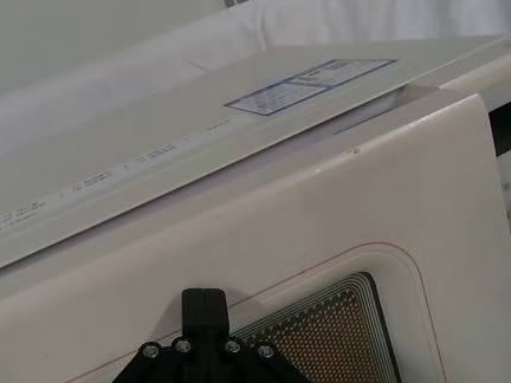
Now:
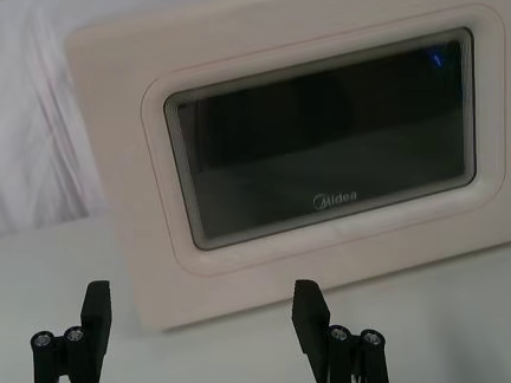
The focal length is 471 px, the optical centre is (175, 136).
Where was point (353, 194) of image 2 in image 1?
out of view
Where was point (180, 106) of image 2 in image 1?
out of view
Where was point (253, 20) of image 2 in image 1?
out of view
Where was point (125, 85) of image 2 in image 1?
out of view
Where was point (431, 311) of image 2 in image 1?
out of view
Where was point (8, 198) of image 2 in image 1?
out of view
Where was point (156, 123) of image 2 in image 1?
out of view
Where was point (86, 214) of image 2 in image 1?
out of view
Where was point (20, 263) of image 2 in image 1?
out of view
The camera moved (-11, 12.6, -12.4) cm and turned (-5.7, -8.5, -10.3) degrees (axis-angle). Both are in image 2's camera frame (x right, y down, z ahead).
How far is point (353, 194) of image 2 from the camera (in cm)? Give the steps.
In image 1: out of view, so can't triangulate
Estimated depth: about 36.1 cm
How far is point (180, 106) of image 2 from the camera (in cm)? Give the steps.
In image 1: out of view, so can't triangulate
Estimated depth: about 32.1 cm
